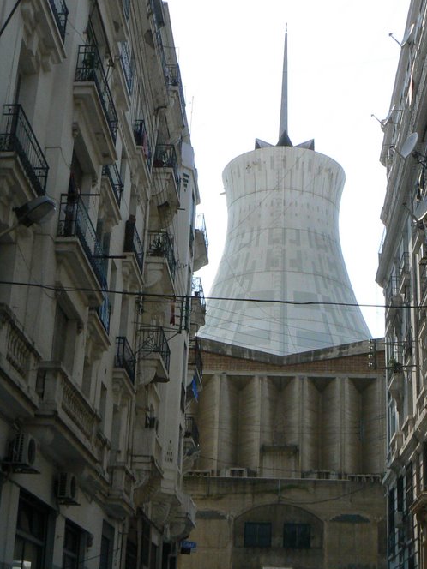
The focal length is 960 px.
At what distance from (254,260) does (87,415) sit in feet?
173

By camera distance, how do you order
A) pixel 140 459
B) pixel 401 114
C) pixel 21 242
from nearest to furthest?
pixel 21 242 → pixel 140 459 → pixel 401 114

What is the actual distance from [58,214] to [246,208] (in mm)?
56505

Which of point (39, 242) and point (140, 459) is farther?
point (140, 459)

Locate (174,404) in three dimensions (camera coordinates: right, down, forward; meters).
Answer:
(-1.46, 4.47, 35.67)

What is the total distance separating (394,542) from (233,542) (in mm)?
17997

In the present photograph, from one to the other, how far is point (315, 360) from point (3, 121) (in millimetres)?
52659

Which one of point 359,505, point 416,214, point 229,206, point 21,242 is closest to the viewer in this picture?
point 21,242

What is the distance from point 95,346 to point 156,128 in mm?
12793

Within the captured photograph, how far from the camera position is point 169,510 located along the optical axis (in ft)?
113

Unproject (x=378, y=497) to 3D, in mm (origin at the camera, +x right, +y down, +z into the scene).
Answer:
(10063, 12980, 57662)

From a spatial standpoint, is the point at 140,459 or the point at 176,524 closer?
the point at 140,459

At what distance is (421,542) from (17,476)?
19.9 meters

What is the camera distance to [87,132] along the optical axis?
20.0 metres

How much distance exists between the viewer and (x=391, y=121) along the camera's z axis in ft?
146

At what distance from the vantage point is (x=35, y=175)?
1647cm

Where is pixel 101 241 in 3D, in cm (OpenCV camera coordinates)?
(-260, -100, 2250)

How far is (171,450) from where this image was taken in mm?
34610

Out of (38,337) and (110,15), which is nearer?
(38,337)

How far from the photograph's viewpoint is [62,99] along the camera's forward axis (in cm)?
1867

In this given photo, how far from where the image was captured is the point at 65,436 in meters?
17.1

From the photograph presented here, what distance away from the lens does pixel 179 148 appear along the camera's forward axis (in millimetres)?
37894

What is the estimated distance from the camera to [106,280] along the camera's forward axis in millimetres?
22208
